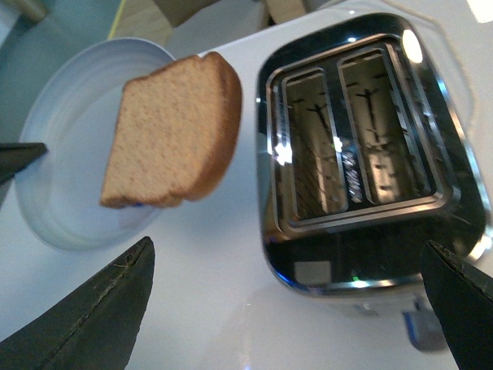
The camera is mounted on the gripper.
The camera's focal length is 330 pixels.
Input: Give me the fingertip distance to the bread. No need to be exact.
Output: 0.16 metres
Input: can u tell if the plate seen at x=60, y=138 is left or right of gripper
Output: Left
Input: Does the TCP fall short of the plate after 0.1 metres along its heading?
Output: Yes
